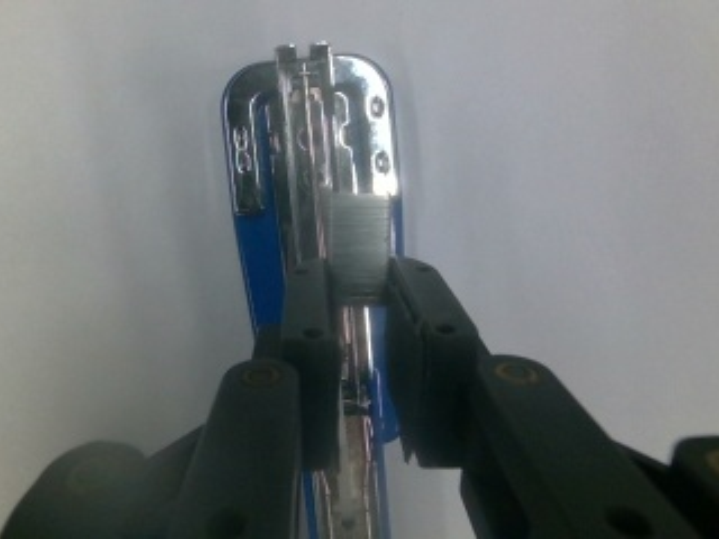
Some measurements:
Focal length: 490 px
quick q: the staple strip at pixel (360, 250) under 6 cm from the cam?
no
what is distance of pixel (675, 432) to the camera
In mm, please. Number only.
190
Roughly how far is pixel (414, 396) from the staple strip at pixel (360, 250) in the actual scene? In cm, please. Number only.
3.1
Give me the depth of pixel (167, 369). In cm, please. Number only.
17.2
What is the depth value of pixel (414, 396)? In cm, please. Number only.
8.0
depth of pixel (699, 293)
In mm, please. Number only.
185
